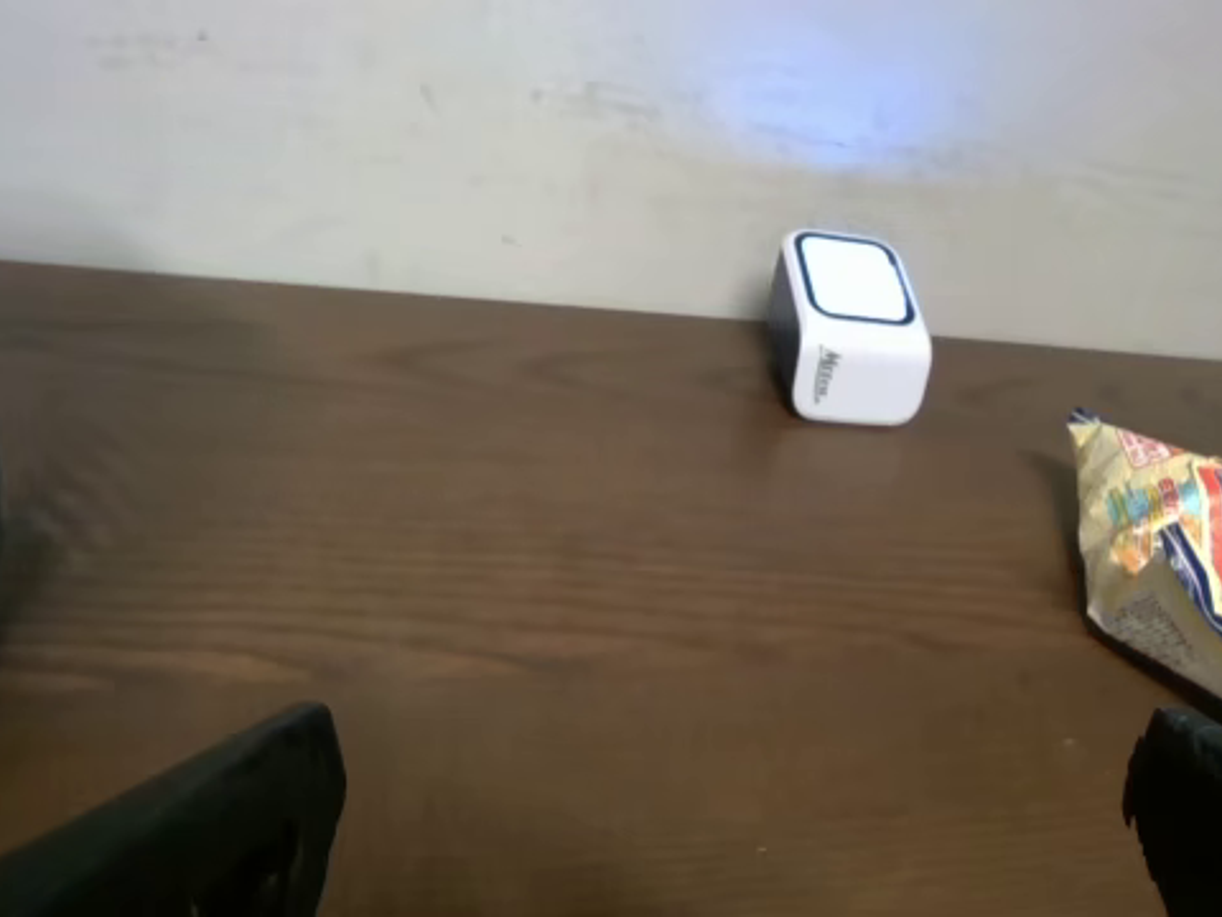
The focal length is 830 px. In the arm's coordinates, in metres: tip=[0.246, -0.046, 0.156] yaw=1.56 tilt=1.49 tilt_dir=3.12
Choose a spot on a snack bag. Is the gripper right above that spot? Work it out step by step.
Snack bag: at (1220, 594)
Going straight down, the gripper lands: below the picture
Offset right in the picture ≈ 0.231 m
Offset up in the picture ≈ 0.206 m
Picture right, in the arm's axes = (cos(yaw), sin(yaw)) = (cos(1.56), sin(1.56)) = (0.011, 1.000)
Picture up, in the arm's axes = (-sin(yaw), cos(yaw)) = (-1.000, 0.011)
Move = offset right × picture right + offset up × picture up = 0.231 × (0.011, 1.000) + 0.206 × (-1.000, 0.011) = (-0.203, 0.233) m
New position = tip + move = (0.246, -0.046) + (-0.203, 0.233) = (0.043, 0.187) m
Length of the move = √((-0.203)² + 0.233²) = 0.309 m
Lined up (within 0.02 m)? 0.309 ≥ 0.02, so no
